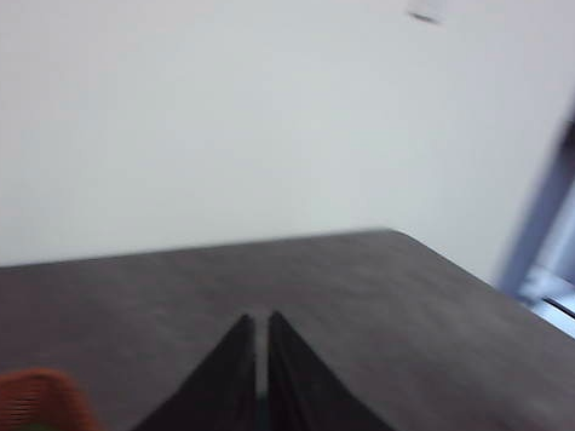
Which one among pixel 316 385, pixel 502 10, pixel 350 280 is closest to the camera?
pixel 316 385

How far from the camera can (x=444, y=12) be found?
3.634ft

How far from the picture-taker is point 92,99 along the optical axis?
2.429ft

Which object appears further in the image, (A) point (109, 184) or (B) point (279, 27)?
(B) point (279, 27)

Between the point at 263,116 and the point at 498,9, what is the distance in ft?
2.062

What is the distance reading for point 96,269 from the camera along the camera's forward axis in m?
0.832

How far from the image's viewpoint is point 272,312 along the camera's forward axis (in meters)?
0.853

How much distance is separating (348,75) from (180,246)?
441 mm

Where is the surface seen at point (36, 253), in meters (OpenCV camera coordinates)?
(-0.369, 0.056, 0.798)

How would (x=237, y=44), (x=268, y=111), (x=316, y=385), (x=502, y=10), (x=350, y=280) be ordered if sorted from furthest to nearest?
1. (x=502, y=10)
2. (x=350, y=280)
3. (x=268, y=111)
4. (x=237, y=44)
5. (x=316, y=385)

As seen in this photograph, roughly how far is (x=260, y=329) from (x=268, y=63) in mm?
429

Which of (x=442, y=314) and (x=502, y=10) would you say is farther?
(x=502, y=10)

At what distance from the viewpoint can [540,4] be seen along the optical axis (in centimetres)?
130.0

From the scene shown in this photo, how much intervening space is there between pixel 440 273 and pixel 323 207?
0.274 metres

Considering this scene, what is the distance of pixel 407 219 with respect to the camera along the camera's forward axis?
1.367m

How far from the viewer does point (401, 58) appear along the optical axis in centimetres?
109.3

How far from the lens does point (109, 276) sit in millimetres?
824

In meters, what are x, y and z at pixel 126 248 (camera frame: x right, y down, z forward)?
(-0.265, 0.055, 0.896)

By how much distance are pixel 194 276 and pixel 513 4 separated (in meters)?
0.933

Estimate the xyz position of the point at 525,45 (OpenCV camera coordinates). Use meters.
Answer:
(0.572, -0.410, 1.344)

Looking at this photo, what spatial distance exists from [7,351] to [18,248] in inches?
7.69

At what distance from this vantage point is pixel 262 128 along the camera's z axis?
3.136 ft

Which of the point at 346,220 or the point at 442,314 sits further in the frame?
the point at 346,220
